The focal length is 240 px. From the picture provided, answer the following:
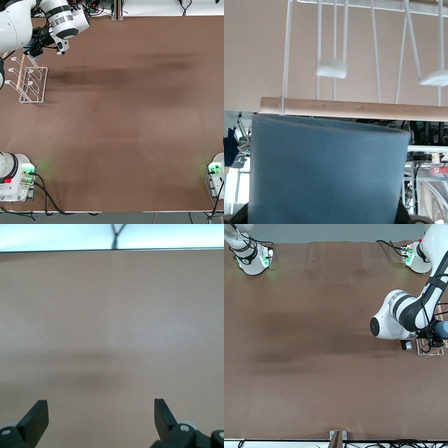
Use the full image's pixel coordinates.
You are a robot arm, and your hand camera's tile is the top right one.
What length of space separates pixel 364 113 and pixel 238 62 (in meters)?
0.396

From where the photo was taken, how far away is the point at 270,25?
0.372 m

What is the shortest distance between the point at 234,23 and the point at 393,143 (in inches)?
14.39

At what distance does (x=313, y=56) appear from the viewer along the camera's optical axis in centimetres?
46.6

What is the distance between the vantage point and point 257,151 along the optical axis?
0.090m

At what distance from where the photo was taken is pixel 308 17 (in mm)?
353

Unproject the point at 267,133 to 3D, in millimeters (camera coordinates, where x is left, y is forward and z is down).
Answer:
(25, 85, 8)

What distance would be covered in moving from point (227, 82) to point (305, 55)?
0.263 metres

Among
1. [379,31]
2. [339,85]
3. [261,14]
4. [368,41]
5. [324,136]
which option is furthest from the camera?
[339,85]

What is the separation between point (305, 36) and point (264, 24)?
0.224 feet

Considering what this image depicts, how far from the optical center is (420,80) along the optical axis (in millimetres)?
179

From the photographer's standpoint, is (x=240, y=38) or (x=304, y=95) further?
(x=304, y=95)

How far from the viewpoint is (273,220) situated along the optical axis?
0.088 m

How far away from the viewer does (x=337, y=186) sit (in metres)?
0.082

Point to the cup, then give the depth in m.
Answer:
(325, 189), 0.082 m

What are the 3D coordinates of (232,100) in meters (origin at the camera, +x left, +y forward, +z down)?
(0.322, 0.743, -0.037)

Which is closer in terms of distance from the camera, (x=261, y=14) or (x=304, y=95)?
(x=261, y=14)

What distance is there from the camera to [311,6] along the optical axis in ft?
1.076
